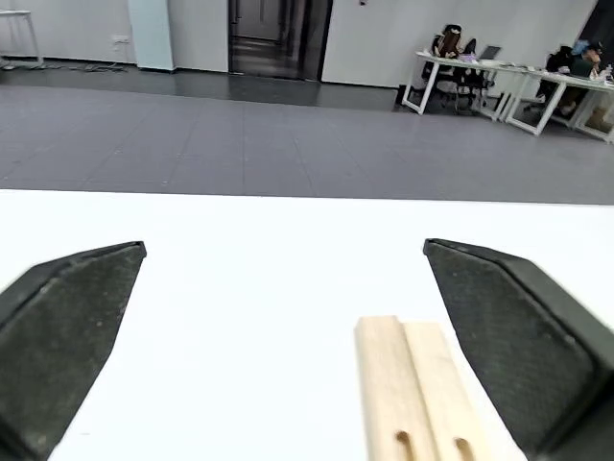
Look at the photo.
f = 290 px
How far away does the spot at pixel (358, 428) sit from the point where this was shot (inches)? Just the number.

8.3

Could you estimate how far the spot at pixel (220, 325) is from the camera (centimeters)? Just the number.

27.2

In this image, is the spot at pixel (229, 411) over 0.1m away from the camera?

Yep

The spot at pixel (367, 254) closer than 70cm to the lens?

Yep

